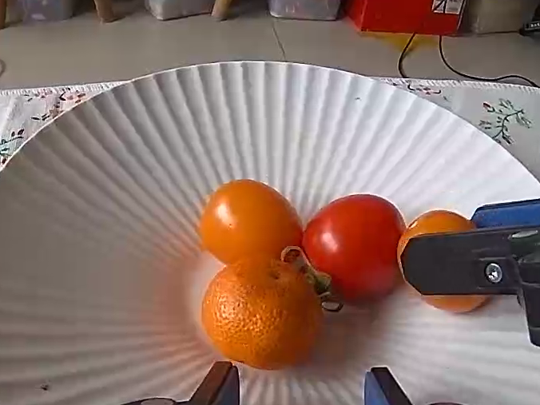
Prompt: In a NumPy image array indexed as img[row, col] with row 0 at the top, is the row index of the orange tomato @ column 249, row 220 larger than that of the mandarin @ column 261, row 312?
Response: No.

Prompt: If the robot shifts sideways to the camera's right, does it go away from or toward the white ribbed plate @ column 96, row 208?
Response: Away from.

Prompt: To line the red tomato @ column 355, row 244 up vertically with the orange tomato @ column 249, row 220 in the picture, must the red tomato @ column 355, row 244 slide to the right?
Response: No.

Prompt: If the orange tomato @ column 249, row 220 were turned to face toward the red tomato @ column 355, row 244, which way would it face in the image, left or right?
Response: Right.

